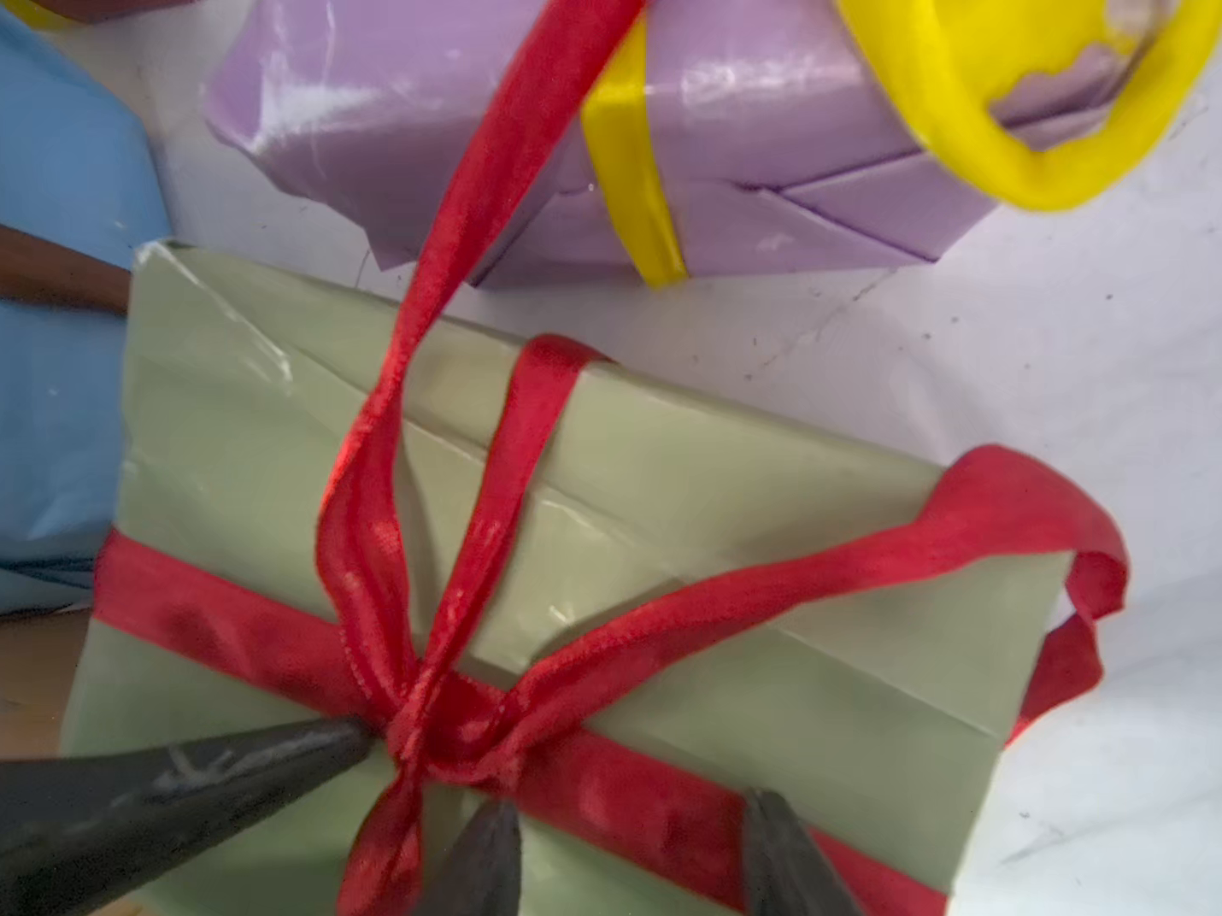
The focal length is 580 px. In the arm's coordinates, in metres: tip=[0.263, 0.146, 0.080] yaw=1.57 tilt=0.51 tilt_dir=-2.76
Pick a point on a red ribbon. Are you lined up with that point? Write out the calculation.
Red ribbon: at (466, 735)
Spot straight below the gripper: (630, 821)
Error right in the picture ≈ -0.029 m
Error up in the picture ≈ 0.012 m
Picture right, in the arm's axes = (cos(yaw), sin(yaw)) = (cos(1.57), sin(1.57)) = (0.001, 1.000)
Picture up, in the arm's axes = (-sin(yaw), cos(yaw)) = (-1.000, 0.001)
Move = error right × picture right + error up × picture up = -0.029 × (0.001, 1.000) + 0.012 × (-1.000, 0.001) = (-0.012, -0.029) m
Goal = tip + move = (0.263, 0.146) + (-0.012, -0.029) = (0.251, 0.117) m
Distance to move = √((-0.012)² + (-0.029)²) = 0.031 m
Lined up (within 0.02 m)? 0.031 ≥ 0.02, so no
